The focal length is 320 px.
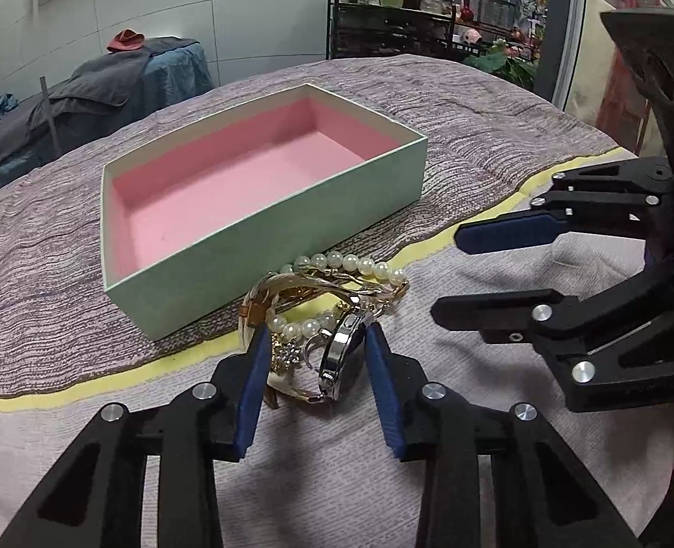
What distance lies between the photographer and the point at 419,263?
0.589 feet

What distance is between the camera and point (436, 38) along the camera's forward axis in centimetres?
70.4

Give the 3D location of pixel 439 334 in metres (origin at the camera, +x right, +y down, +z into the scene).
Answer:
(0.051, 0.030, 0.149)

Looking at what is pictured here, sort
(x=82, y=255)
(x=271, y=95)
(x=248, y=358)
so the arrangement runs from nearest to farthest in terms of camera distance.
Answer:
(x=248, y=358), (x=82, y=255), (x=271, y=95)

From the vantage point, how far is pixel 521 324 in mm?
96

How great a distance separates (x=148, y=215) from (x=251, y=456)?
0.660 feet

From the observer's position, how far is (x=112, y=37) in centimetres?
85.5

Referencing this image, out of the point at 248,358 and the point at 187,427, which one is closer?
the point at 187,427

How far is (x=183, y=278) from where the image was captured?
0.14 meters

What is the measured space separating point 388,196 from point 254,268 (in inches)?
3.62

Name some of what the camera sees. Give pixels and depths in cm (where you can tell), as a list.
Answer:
- mint-green box [266, 231]: 15.1 cm
- silver watch [341, 360]: 11.5 cm
- pearl bracelet [349, 265]

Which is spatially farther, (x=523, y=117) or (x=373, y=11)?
(x=373, y=11)

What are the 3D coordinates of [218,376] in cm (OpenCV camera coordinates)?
(-3.5, 3.2, 8.8)

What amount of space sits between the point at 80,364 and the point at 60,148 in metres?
0.75

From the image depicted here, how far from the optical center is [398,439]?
6.9 cm

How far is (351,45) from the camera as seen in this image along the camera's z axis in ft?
2.38

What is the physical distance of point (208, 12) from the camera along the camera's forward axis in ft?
2.94

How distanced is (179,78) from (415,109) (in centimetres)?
79.6
